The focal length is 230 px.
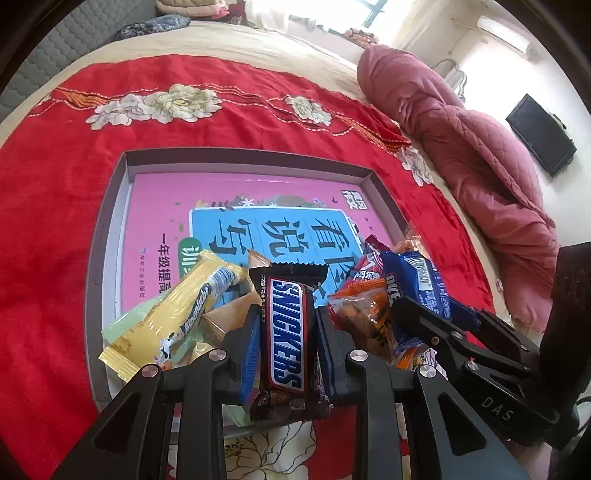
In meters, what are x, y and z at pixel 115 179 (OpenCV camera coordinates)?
(-0.147, -0.062, 0.142)

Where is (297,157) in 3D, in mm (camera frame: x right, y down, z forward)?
(7, -105, 236)

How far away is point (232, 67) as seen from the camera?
0.361 meters

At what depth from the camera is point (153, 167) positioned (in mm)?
180

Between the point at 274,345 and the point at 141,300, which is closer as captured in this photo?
the point at 274,345

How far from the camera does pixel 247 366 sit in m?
0.076

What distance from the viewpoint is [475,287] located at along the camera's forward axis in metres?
0.324

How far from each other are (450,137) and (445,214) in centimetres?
31.7

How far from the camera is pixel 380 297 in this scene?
0.155m

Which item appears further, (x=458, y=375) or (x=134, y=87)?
(x=134, y=87)

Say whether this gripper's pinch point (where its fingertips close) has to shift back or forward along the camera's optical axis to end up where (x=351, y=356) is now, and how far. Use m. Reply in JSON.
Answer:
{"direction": "back", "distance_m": 0.054}

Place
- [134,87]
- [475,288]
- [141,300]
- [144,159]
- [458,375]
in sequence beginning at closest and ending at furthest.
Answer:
1. [458,375]
2. [141,300]
3. [144,159]
4. [134,87]
5. [475,288]

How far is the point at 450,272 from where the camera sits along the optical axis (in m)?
0.309

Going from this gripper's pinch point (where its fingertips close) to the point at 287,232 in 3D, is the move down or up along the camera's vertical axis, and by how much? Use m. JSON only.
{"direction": "up", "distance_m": 0.054}

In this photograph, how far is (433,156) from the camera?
0.574m

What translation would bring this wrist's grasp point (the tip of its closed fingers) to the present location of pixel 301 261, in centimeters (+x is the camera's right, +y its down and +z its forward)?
(0.9, -2.8, 6.8)

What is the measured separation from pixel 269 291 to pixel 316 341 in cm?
3.4

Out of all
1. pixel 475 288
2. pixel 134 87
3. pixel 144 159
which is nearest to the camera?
pixel 144 159

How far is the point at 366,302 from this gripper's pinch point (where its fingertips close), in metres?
0.057

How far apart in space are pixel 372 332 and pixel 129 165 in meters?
0.250

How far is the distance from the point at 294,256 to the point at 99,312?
0.529 feet

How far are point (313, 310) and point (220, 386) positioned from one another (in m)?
0.059

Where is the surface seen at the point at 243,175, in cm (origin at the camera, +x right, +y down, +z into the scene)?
(-4.9, -8.1, 22.6)

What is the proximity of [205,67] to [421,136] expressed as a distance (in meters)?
0.659

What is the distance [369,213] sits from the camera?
27.5cm

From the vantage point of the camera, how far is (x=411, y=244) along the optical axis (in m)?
0.200

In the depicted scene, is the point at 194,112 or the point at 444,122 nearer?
the point at 194,112
